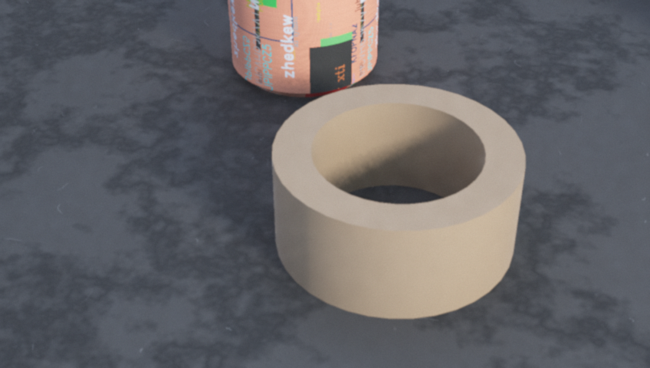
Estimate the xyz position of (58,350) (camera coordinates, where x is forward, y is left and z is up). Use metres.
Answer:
(0.407, 0.108, -0.068)

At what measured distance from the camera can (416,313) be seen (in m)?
0.419

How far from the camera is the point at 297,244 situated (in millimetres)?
424

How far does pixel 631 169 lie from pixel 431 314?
0.151 meters

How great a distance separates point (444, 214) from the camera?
0.399 m

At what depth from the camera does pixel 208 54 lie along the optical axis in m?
0.598

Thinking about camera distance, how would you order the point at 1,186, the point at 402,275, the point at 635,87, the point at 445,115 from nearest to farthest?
the point at 402,275 < the point at 445,115 < the point at 1,186 < the point at 635,87

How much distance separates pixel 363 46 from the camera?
1.810ft

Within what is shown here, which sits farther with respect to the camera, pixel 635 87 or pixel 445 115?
pixel 635 87

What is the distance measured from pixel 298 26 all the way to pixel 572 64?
17.1 cm

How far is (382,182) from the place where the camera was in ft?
1.617

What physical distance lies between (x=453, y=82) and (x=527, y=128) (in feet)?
0.192

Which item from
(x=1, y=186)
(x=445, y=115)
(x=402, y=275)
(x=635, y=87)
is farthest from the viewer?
(x=635, y=87)

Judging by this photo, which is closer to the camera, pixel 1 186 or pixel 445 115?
pixel 445 115

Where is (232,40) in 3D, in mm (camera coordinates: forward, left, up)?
(563, 52, 81)

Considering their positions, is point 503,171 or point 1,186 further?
point 1,186

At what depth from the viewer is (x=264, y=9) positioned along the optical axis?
20.67 inches

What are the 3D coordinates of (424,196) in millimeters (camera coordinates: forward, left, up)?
(487, -48, -6)

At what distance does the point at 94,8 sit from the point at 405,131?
26.9 centimetres

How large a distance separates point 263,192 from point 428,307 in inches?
4.46

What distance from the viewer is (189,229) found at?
0.467 meters

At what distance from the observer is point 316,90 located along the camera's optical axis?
1.806ft
